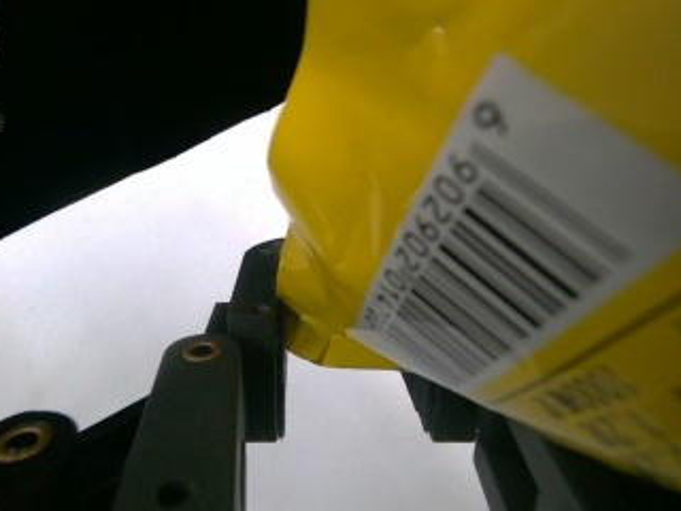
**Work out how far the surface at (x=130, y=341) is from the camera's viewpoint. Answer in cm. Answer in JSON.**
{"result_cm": 26.7}

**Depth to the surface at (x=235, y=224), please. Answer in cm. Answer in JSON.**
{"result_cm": 33.0}

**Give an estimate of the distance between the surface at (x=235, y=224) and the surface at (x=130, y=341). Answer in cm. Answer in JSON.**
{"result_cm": 10.9}

